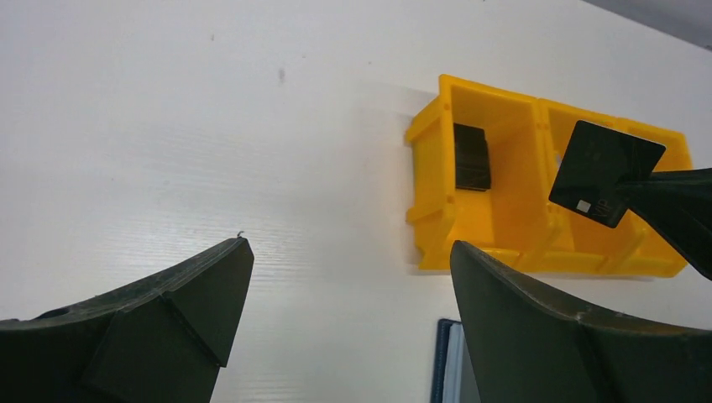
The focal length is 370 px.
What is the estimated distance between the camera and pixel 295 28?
15.37 inches

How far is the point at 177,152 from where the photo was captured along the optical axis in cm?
31.8

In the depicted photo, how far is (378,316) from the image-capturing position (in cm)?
34.4

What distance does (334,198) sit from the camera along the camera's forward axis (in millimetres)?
358

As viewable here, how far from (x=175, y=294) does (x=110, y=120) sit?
28.8cm

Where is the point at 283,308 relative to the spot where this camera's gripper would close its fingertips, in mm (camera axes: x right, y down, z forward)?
(-63, 73, 167)

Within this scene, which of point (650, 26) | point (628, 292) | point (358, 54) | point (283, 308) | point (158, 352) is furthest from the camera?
point (650, 26)

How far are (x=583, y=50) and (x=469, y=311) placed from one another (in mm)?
606

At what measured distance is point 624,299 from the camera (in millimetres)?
461

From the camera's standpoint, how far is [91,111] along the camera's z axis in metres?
0.302

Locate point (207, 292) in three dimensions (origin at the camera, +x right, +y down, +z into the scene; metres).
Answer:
(-0.046, 0.026, 0.108)

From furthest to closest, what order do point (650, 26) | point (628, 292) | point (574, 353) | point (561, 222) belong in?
point (650, 26) → point (628, 292) → point (561, 222) → point (574, 353)

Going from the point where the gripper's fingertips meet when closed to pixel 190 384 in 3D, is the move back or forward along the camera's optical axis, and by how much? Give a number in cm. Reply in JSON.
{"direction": "back", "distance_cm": 5.1}

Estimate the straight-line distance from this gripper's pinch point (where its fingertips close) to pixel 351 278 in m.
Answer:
0.201

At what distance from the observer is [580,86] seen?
536 millimetres

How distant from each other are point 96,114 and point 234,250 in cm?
26.4

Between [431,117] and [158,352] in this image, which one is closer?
[158,352]

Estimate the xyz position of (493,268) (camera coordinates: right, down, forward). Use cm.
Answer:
(3.8, 1.8, 10.5)

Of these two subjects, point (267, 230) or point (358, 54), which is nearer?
point (267, 230)

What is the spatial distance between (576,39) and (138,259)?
654 mm

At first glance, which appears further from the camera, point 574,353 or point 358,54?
point 358,54

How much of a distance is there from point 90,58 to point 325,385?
34.9 centimetres

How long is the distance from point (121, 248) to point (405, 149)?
11.11 inches

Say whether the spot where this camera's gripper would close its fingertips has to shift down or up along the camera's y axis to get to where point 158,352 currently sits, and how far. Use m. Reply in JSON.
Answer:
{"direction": "down", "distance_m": 0.017}

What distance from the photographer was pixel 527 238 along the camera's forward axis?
361 millimetres

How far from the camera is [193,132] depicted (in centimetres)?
32.7

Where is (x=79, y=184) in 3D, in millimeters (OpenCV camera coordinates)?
(-224, -17, 286)
